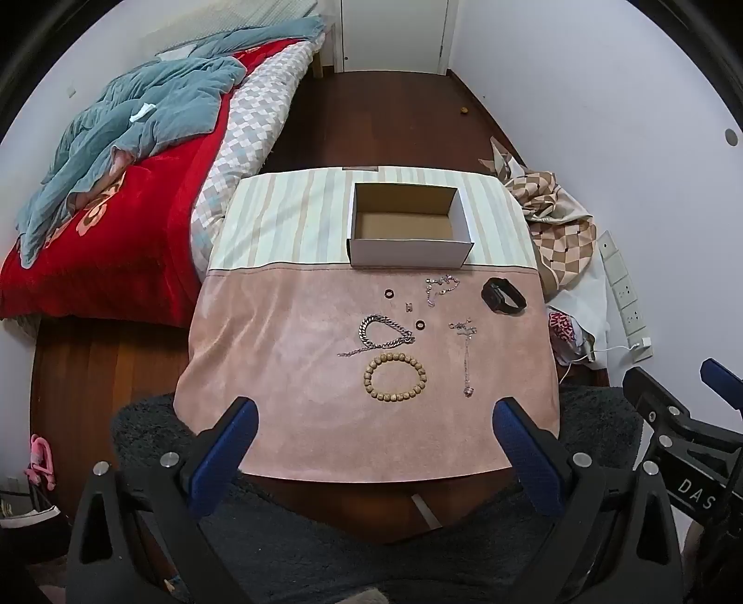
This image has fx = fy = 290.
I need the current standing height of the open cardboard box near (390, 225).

I'd say 6.8 centimeters.

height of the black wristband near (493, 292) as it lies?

It's 3.2 centimeters tall.

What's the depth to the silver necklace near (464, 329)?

Close to 41.1 centimeters.

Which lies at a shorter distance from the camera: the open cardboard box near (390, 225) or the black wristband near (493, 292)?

The black wristband is in front.

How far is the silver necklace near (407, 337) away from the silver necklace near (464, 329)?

Around 9.0 centimeters.

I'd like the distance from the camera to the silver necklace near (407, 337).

Its depth is about 40.1 centimeters.

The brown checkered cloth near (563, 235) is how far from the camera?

Maybe 76.8 centimeters.

